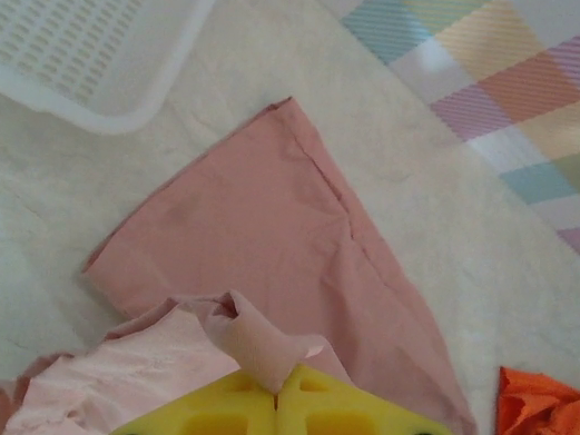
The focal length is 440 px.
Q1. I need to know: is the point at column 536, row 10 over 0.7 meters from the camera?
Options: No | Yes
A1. No

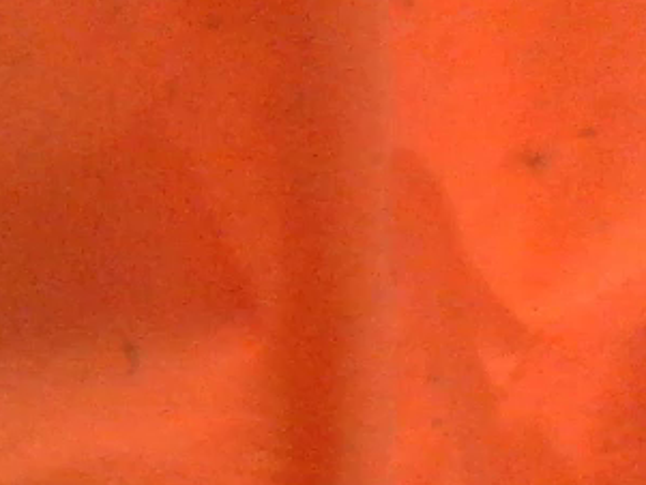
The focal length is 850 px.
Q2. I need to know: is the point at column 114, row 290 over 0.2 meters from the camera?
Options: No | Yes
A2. No

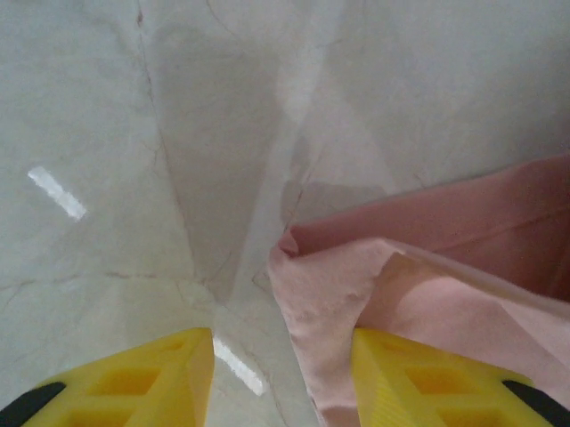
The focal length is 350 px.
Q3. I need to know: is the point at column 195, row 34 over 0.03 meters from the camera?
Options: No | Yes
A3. Yes

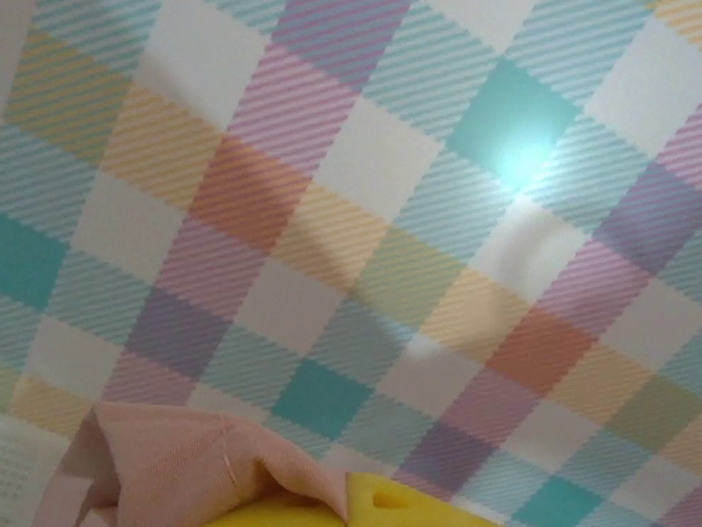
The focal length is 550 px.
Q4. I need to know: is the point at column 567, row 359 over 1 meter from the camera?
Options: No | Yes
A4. No

